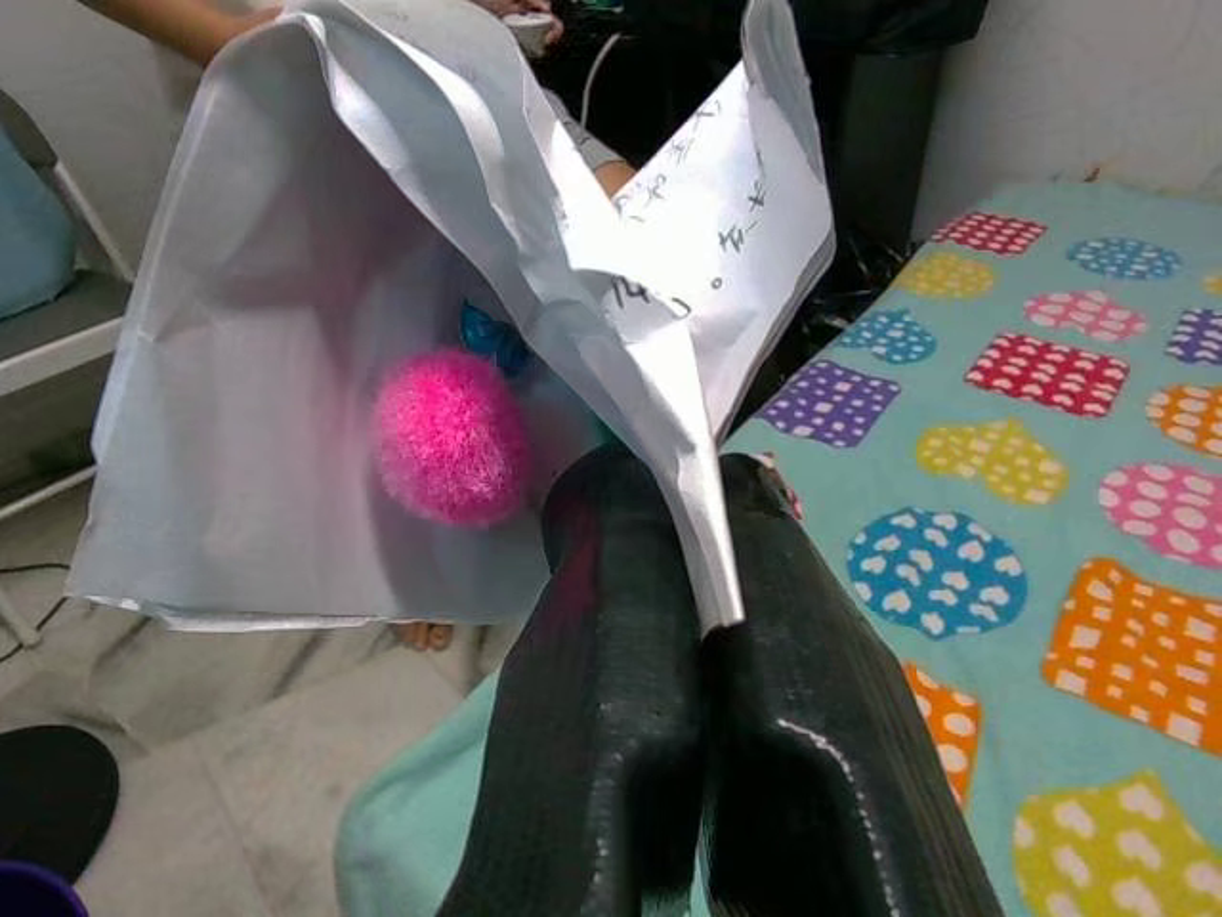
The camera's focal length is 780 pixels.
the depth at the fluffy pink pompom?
around 97 mm
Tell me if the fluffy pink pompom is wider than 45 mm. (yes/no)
no
